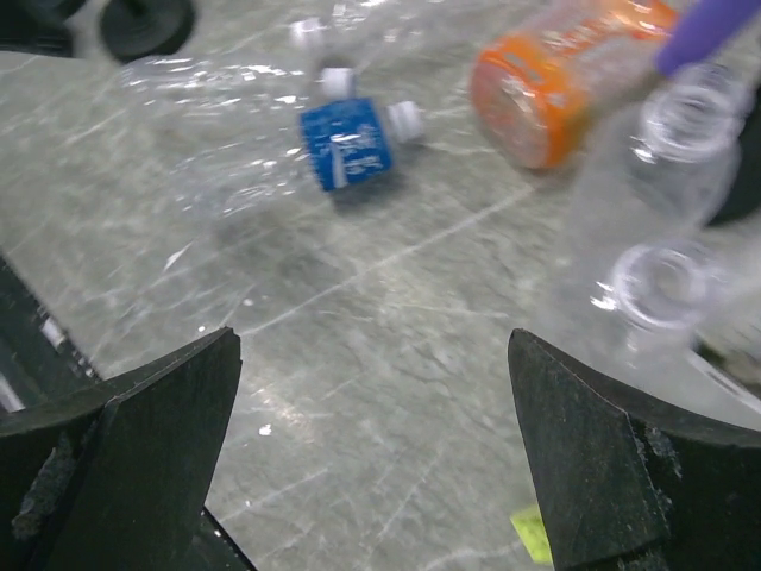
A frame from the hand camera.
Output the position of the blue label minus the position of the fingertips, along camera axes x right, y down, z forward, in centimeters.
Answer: -3.2, -13.8, 21.9
